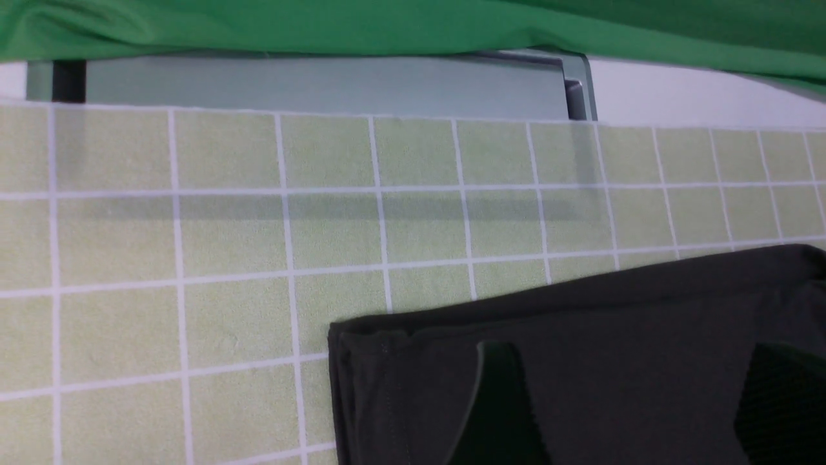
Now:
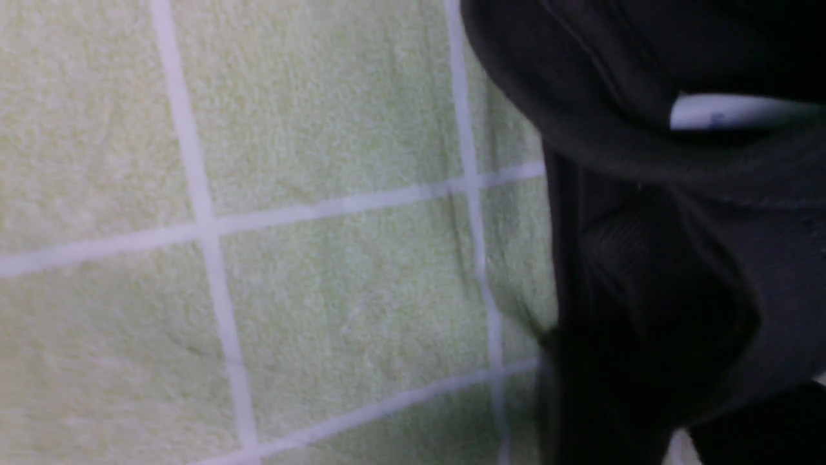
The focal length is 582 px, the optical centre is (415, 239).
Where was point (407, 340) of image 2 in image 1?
out of view
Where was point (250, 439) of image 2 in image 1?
out of view
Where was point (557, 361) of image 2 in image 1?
on the gripper
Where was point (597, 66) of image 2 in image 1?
out of view
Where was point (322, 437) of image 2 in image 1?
out of view
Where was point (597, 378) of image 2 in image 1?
on the gripper
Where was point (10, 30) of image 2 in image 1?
out of view
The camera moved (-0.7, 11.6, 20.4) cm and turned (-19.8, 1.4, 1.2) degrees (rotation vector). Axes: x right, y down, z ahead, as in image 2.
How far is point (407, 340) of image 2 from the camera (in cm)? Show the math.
In image 1: out of view, so can't triangulate
Depth by eye ≈ 10.5 cm
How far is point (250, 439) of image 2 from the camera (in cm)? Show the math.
In image 1: out of view, so can't triangulate
Depth by eye ≈ 9.6 cm
